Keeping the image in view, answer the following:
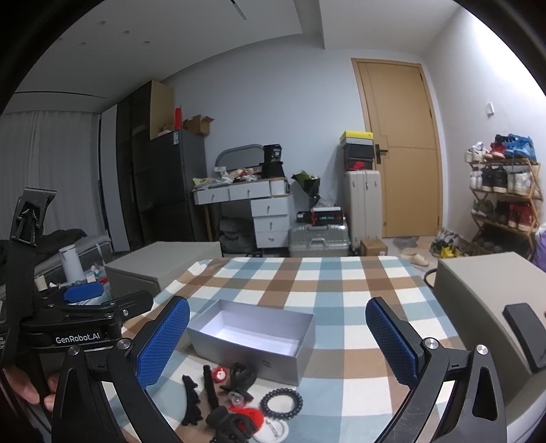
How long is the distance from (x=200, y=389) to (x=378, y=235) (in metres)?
1.757

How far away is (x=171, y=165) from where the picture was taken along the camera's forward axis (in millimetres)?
1929

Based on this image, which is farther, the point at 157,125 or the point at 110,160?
the point at 110,160

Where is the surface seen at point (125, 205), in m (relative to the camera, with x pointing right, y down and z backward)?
(-2.126, -0.427, -2.319)

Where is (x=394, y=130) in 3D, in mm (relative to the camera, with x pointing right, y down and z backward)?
(1253, -1152, -1810)

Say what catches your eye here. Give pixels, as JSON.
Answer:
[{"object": "black phone", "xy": [525, 333]}, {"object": "spiral tie", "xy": [282, 401]}]

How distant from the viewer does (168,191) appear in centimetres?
202.2

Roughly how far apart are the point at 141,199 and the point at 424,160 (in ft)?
11.092

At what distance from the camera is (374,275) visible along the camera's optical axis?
20.41 inches

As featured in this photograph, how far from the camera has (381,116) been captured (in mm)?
1804

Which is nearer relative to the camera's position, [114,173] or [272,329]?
[272,329]

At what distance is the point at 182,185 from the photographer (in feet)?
6.433

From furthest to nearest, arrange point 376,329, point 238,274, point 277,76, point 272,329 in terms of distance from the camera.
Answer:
1. point 277,76
2. point 238,274
3. point 272,329
4. point 376,329

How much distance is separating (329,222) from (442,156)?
5.532 feet

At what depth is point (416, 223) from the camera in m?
2.027

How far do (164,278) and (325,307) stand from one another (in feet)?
1.498

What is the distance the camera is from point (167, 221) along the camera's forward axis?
2130mm

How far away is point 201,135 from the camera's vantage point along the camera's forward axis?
220.9 centimetres
